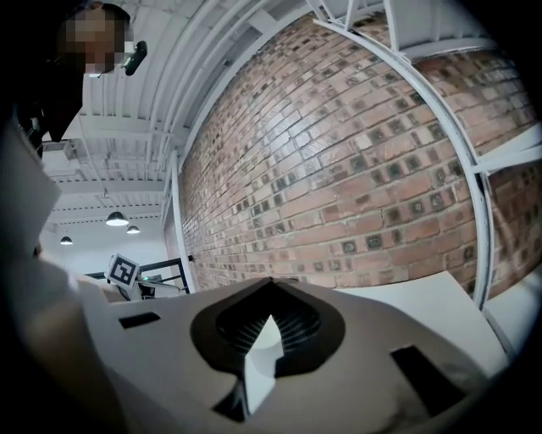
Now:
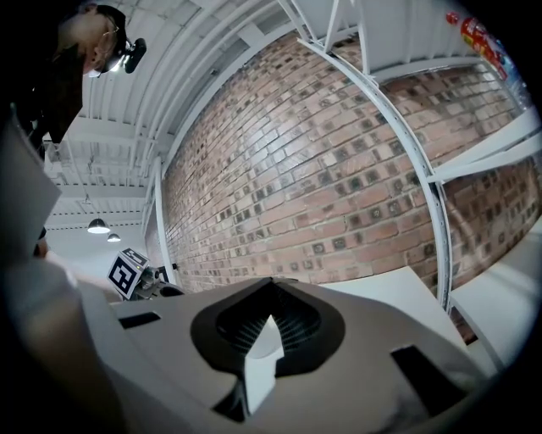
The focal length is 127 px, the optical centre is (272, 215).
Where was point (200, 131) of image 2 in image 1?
[215, 121]
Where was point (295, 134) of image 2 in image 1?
[320, 114]
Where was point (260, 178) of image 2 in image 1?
[281, 165]
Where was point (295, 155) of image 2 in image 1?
[321, 138]
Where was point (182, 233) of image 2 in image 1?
[198, 226]
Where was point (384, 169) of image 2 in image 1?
[426, 155]
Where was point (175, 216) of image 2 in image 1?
[192, 209]
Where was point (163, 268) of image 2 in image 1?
[178, 259]
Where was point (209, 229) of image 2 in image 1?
[225, 221]
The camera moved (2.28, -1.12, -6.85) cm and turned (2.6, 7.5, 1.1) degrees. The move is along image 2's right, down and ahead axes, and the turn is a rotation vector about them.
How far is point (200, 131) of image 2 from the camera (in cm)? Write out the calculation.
Same point in image 1: (215, 121)
Lens distortion: too large to triangulate
Depth by eye ~ 98.2 cm
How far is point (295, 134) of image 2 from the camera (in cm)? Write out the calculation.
Same point in image 1: (320, 114)
Lens distortion: too large to triangulate
Depth by eye ~ 50.2 cm
